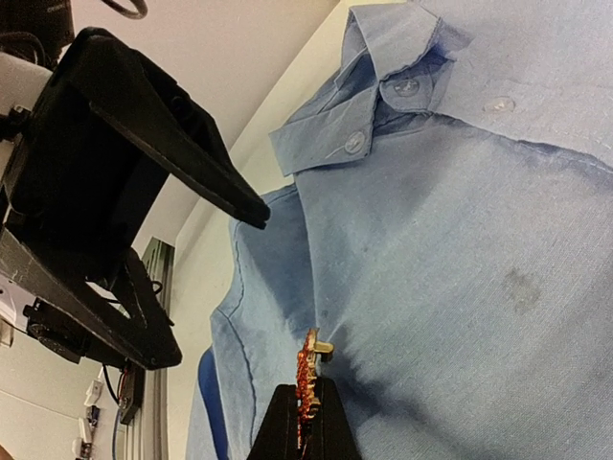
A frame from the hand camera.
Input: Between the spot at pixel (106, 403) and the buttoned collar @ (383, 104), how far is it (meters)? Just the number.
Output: 0.631
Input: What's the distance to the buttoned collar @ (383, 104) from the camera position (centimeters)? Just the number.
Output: 16.3
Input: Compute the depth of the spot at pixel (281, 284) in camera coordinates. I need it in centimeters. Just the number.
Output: 16.4
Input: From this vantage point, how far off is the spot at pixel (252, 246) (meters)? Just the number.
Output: 0.194
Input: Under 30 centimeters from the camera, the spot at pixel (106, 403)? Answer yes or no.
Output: no
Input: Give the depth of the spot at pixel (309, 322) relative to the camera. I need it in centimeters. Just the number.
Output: 13.8
